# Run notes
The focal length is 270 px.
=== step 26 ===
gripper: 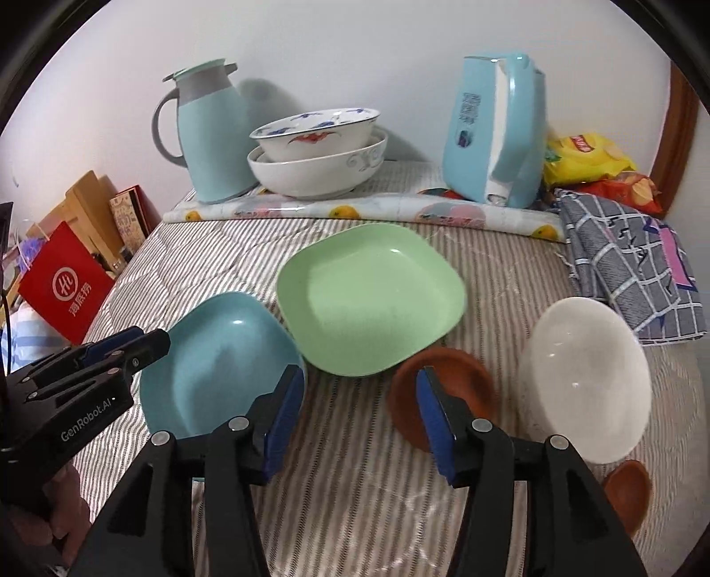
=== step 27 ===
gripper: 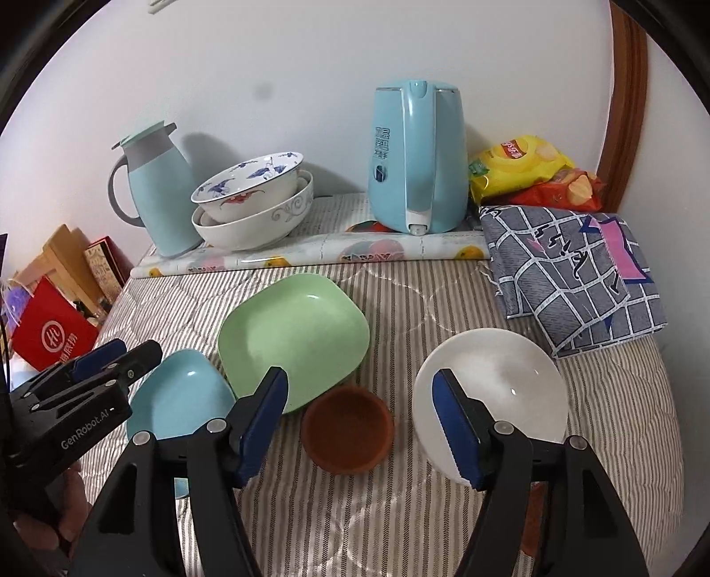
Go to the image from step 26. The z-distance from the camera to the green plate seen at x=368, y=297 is 9.8 inches.
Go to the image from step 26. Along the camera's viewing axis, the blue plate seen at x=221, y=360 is 8.3 inches out.
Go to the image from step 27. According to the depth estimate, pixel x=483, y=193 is 13.6 inches from the camera.
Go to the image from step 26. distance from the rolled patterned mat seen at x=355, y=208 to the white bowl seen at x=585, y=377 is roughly 11.8 inches
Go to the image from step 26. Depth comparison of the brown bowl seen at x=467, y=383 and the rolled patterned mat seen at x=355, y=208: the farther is the rolled patterned mat.
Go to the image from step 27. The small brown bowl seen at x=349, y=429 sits 8.0 inches from the camera.
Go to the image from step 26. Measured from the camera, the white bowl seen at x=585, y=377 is 6.9 inches away.
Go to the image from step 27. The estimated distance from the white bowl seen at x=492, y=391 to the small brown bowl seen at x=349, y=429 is 4.8 inches.
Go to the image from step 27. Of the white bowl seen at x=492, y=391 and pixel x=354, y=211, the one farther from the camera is pixel x=354, y=211.
